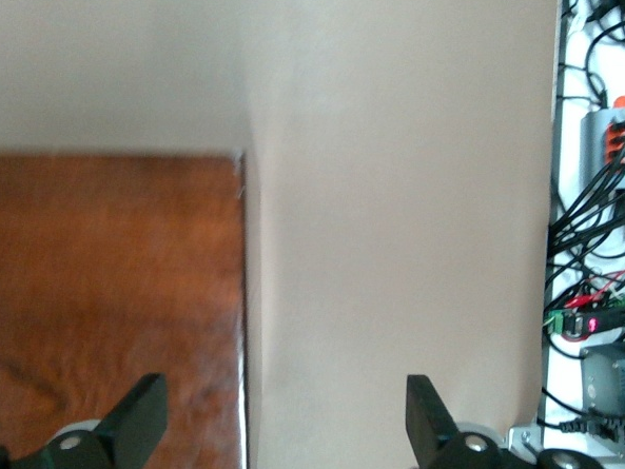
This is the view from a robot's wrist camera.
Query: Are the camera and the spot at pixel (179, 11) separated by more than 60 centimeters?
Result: no
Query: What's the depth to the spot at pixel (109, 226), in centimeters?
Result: about 25.0 centimeters
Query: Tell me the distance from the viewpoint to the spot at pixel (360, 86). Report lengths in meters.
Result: about 0.474 meters
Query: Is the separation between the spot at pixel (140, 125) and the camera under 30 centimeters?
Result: no
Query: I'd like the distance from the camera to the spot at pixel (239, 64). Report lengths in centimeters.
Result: about 46.0 centimeters
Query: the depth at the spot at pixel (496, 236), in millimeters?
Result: about 498 millimeters
